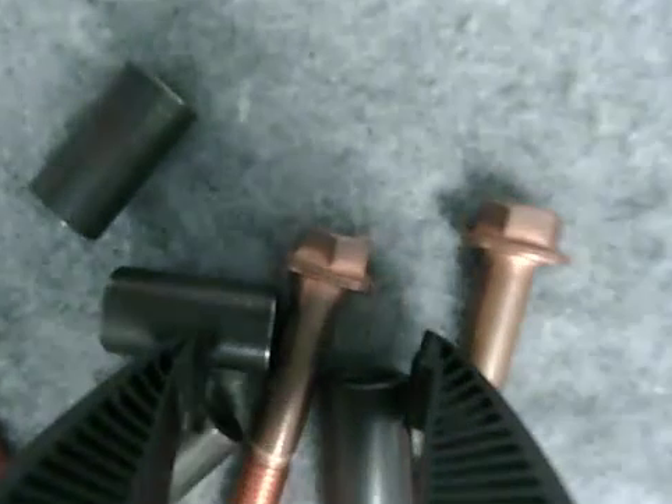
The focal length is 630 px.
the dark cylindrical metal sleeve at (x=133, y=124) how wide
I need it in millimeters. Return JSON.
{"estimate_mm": 17}
